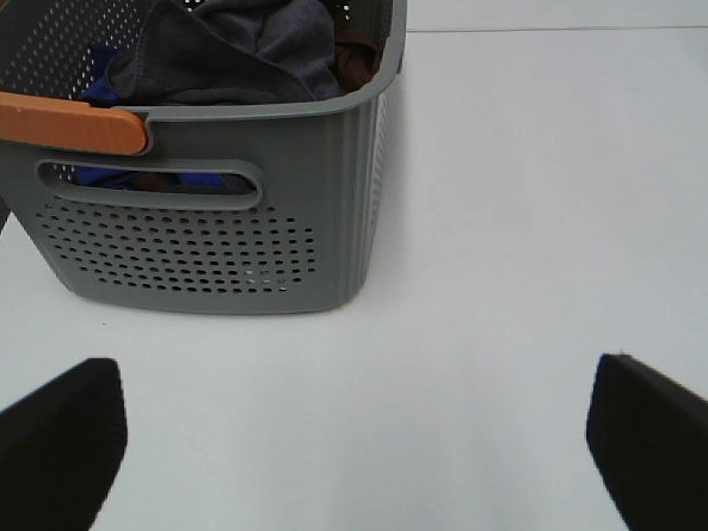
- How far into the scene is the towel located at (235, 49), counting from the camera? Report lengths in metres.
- approximately 0.415 m
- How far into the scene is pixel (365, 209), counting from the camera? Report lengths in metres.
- approximately 0.370 m
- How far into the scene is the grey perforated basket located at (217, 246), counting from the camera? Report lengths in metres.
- approximately 0.363 m
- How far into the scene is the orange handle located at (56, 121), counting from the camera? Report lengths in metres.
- approximately 0.279 m
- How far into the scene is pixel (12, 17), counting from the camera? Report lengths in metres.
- approximately 0.391 m
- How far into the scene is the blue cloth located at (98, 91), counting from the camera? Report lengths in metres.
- approximately 0.472 m
